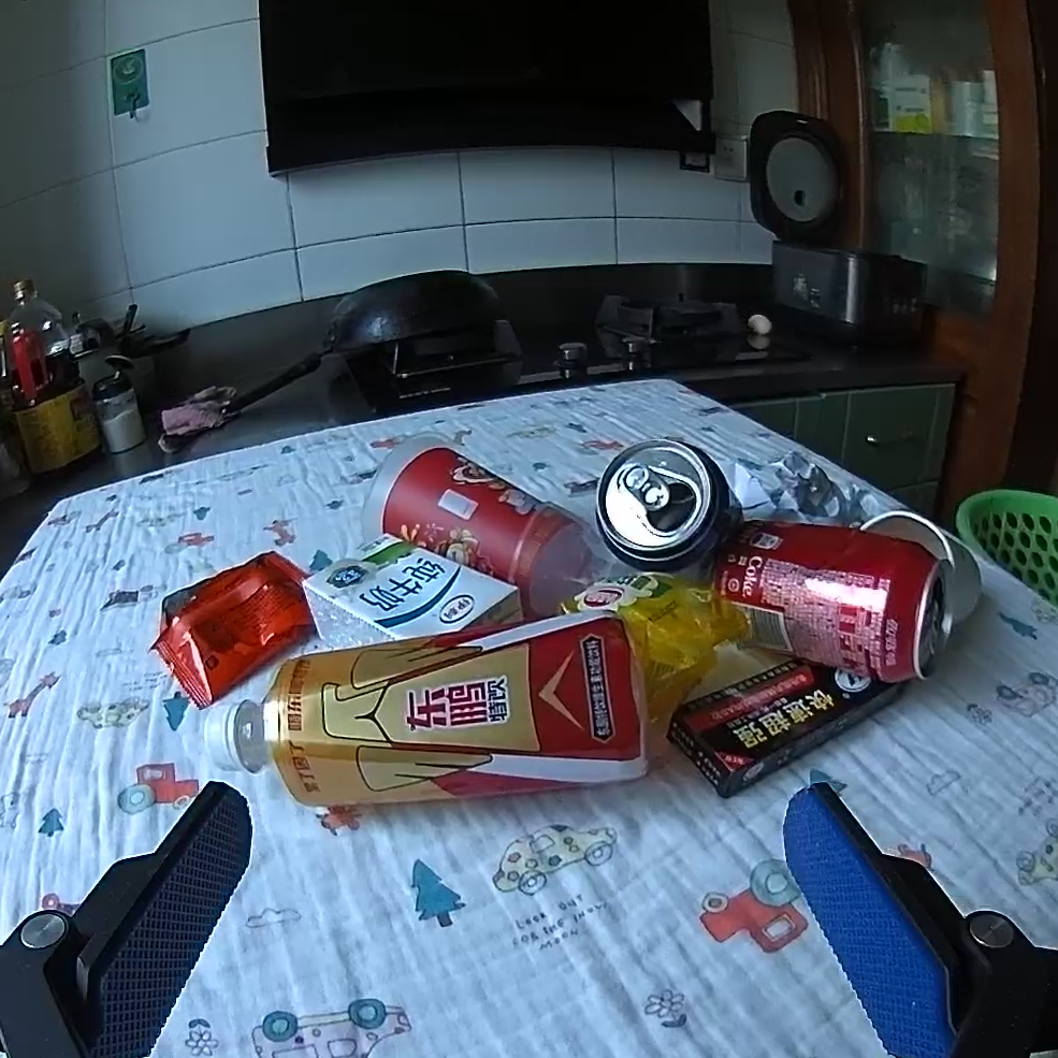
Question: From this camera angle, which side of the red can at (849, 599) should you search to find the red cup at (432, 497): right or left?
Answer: left

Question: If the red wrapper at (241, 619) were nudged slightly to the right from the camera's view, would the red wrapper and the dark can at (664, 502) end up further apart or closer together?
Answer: closer together

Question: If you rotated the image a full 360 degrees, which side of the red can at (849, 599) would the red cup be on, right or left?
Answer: left

